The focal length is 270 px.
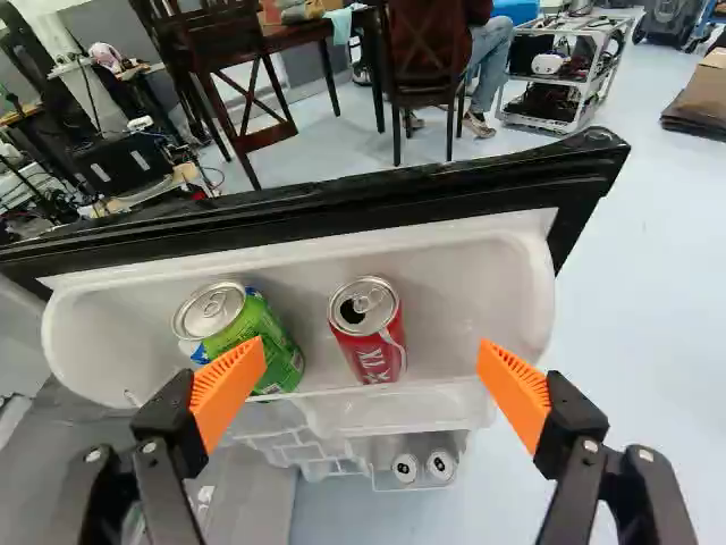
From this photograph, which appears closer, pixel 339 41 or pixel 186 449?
pixel 186 449

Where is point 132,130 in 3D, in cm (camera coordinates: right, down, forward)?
(-103.1, -65.2, 112.8)

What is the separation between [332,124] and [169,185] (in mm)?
1737

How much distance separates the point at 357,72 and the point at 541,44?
2250 mm

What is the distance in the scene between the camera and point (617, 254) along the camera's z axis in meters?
1.12

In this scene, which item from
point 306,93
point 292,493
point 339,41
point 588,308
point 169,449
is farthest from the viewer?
point 306,93

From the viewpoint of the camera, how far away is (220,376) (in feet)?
0.45

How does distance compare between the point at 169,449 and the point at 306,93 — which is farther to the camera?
the point at 306,93

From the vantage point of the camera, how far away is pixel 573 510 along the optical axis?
8.2 centimetres

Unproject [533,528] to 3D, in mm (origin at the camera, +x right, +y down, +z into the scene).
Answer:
(376, 578, 624)

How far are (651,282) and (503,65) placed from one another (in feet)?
4.77

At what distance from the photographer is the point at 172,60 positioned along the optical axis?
1.58 metres

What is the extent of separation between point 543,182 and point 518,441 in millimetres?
819

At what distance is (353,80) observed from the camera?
3340mm

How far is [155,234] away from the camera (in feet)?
0.59

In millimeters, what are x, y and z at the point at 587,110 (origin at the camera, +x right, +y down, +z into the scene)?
(1363, -1105, 1705)

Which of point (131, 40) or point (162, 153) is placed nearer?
point (162, 153)

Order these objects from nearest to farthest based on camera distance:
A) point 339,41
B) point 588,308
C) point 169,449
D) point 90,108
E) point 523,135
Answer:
point 169,449 < point 588,308 < point 90,108 < point 339,41 < point 523,135

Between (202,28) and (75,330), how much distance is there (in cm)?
171.9

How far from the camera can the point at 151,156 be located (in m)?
1.19

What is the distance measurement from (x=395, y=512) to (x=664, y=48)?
491.8 cm

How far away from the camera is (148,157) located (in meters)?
1.18

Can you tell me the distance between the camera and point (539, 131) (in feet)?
6.17
